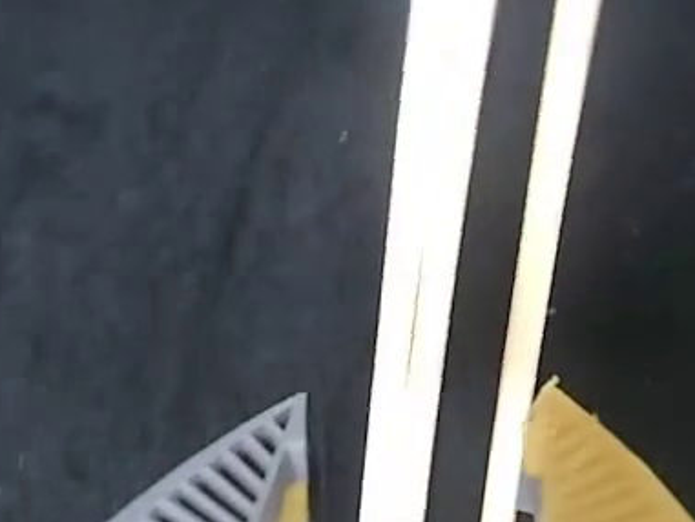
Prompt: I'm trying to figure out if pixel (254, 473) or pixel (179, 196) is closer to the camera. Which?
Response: pixel (254, 473)

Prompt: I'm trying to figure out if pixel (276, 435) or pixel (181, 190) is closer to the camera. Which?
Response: pixel (276, 435)

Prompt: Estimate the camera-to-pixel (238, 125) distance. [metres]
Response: ~0.165 meters

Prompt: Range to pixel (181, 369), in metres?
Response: ~0.177 meters

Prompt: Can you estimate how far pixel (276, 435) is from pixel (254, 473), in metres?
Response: ~0.012 meters

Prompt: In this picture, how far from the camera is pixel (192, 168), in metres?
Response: ~0.168 meters

